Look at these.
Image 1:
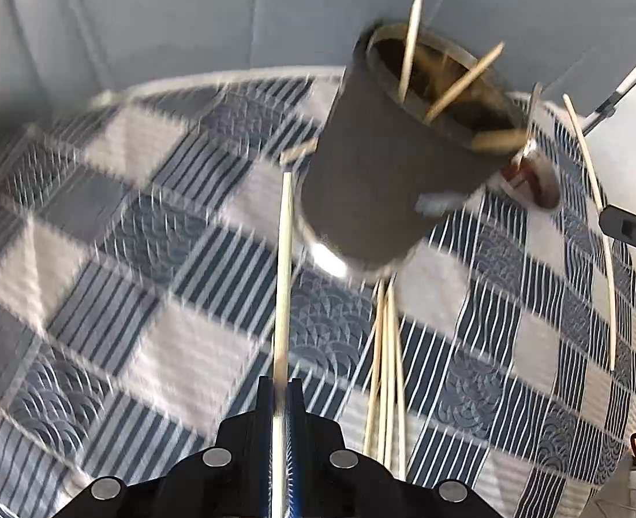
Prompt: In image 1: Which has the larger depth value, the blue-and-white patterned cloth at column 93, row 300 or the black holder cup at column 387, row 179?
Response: The blue-and-white patterned cloth.

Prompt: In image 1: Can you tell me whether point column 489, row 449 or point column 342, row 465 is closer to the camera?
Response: Point column 342, row 465.

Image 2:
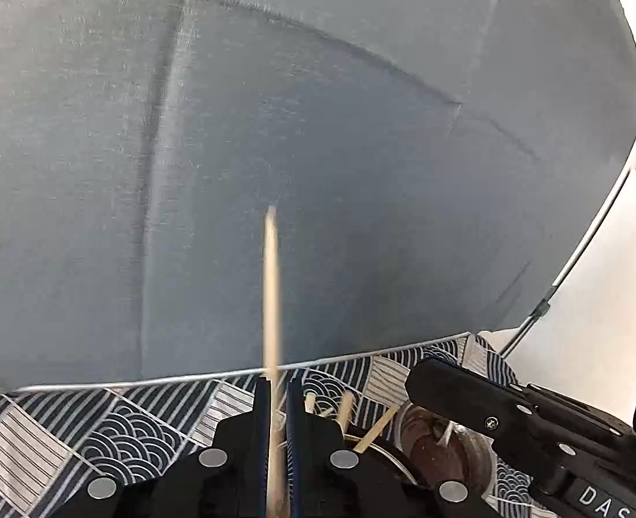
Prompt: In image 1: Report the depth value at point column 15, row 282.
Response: 218 millimeters.

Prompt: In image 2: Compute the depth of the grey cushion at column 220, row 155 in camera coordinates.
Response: 191 millimeters.

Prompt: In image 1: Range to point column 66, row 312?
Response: 224 millimeters.

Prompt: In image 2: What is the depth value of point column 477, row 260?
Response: 419 millimeters.

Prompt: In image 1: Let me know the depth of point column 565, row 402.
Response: 313 millimeters.

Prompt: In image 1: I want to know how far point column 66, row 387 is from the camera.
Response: 203 millimeters.

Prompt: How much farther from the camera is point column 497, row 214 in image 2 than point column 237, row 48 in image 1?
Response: 64 millimeters.

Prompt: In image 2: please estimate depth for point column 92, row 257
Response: 189 millimeters.

